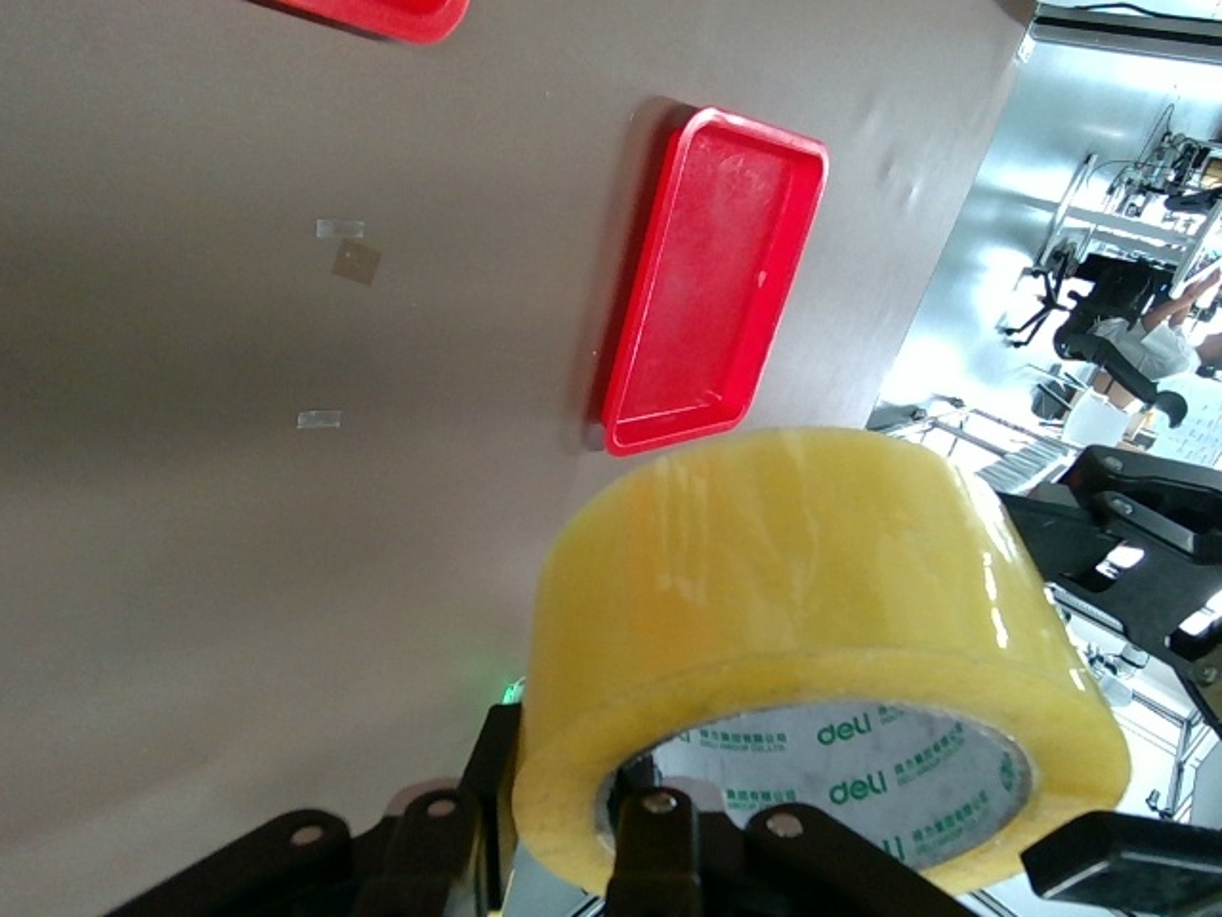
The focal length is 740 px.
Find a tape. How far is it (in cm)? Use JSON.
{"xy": [795, 616], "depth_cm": 10.1}
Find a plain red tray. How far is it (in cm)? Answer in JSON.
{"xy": [739, 190], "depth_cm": 74.0}
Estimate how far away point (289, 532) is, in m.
0.537
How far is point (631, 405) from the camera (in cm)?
77.5
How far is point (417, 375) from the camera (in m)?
0.557
